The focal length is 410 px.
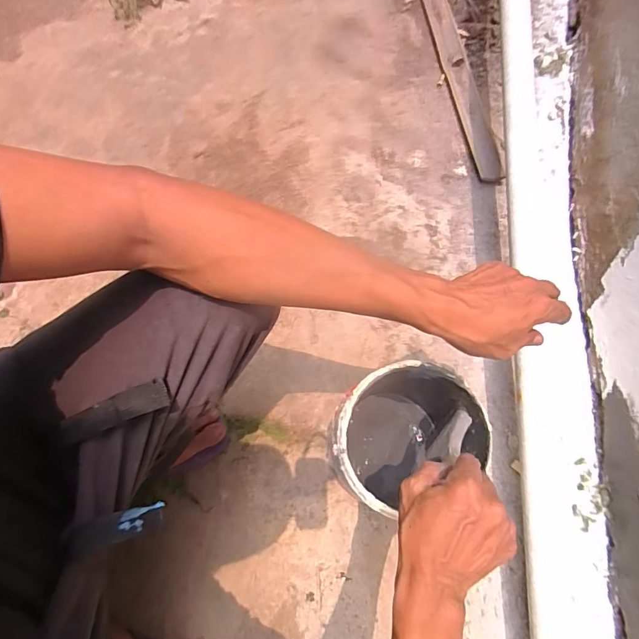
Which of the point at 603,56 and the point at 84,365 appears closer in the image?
the point at 84,365

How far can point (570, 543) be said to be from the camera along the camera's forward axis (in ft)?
1.871

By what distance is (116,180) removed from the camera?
258 mm

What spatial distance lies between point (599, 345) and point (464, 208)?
1.077ft

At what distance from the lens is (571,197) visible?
787mm

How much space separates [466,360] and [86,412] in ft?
1.836

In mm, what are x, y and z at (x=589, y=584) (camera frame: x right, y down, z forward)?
(369, 367, 542)

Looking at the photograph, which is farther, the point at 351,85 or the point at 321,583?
the point at 351,85

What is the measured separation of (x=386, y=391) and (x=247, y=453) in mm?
232

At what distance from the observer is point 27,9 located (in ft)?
3.018

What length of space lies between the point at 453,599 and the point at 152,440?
0.887ft

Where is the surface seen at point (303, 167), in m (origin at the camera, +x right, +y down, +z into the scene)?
(-0.034, -0.283, 0.802)

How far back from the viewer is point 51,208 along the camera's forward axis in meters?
0.228

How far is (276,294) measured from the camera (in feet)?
0.989

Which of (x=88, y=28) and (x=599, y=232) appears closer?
(x=599, y=232)

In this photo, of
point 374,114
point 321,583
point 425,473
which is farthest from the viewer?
point 374,114

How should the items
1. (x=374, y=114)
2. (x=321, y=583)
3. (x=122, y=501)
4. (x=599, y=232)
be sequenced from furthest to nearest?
(x=374, y=114), (x=599, y=232), (x=321, y=583), (x=122, y=501)

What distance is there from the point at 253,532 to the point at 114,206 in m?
0.492

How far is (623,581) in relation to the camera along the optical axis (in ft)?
1.739

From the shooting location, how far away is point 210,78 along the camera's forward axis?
85.7 cm

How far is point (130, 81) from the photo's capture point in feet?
2.815

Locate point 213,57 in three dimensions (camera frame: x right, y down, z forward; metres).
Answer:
(-0.225, -0.537, 0.886)

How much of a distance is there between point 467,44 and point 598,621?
1.037 metres
